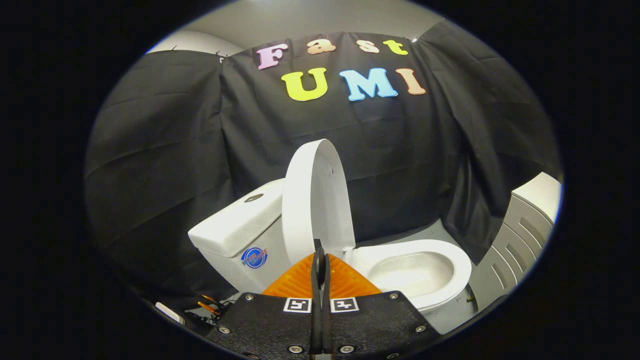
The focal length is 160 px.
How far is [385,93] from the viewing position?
3.084 ft

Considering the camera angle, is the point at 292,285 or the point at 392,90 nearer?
the point at 292,285

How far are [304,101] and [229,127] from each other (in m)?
0.568

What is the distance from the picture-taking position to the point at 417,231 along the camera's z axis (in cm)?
111.5

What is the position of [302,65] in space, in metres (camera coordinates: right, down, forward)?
(-0.174, -1.050, 0.898)

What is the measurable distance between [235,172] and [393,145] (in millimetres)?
1118

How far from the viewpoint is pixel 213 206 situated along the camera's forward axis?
2.859ft

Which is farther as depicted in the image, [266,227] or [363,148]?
[363,148]

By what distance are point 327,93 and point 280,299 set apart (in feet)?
3.922

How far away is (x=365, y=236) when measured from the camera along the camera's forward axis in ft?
3.912

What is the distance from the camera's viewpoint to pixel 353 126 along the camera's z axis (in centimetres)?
100.3

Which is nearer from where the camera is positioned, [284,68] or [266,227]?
[266,227]

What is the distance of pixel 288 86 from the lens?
0.930 meters

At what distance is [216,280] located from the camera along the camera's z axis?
2.240ft

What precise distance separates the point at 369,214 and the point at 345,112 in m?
0.830

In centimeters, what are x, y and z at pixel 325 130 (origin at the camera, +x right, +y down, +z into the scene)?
(0.0, -41.9, 100.9)

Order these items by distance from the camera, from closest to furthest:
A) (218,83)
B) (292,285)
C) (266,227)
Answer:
(292,285)
(266,227)
(218,83)

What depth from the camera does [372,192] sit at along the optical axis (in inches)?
43.57

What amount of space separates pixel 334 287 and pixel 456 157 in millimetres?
1365

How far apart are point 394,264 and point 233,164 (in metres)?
1.128

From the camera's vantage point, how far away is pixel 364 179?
1.085 m

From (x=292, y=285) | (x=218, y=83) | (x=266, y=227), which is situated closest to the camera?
(x=292, y=285)

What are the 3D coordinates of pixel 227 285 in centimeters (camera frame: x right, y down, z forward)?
(-64.5, 74.3, 73.1)
